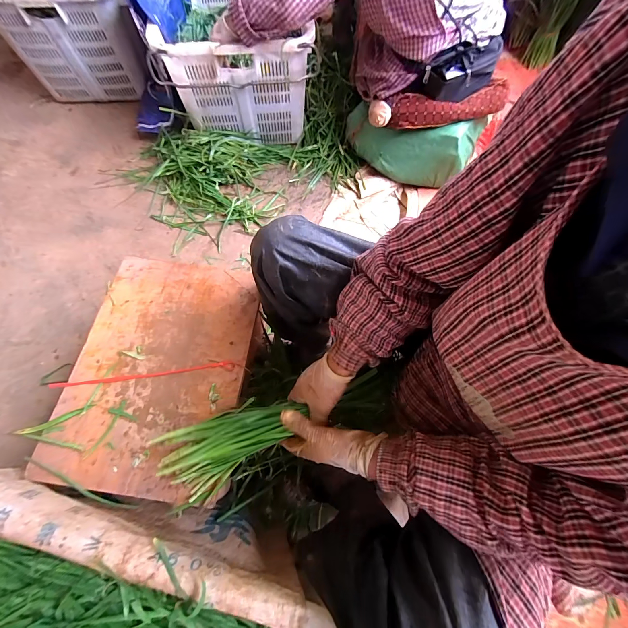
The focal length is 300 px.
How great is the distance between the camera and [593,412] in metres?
0.21

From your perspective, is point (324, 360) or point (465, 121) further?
point (465, 121)

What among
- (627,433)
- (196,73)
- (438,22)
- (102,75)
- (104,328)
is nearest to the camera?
(627,433)

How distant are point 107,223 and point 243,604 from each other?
3.357 feet

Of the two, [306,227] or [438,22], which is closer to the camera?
[306,227]

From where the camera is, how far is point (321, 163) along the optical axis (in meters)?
1.07

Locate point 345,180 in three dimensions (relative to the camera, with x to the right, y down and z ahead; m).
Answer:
(0.110, -0.470, 1.046)

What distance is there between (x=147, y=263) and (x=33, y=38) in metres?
0.88

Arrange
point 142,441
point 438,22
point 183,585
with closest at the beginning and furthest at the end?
point 183,585 < point 142,441 < point 438,22

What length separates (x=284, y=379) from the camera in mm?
671

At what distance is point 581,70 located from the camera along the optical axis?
0.574 feet

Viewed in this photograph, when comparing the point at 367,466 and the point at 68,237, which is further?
the point at 68,237

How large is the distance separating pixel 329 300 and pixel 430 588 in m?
0.35

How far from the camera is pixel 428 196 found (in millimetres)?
1009

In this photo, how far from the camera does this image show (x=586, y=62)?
6.79 inches

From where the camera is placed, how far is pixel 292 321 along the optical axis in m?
0.54

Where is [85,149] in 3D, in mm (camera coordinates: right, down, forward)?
(-783, -562, 1018)

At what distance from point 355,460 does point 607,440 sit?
25.5 cm

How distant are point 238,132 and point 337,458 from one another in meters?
1.04

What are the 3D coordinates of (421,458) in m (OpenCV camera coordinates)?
(0.123, 0.166, 0.340)

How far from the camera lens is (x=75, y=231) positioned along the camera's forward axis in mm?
900

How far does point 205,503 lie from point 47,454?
0.27 metres

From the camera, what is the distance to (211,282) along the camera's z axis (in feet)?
2.04
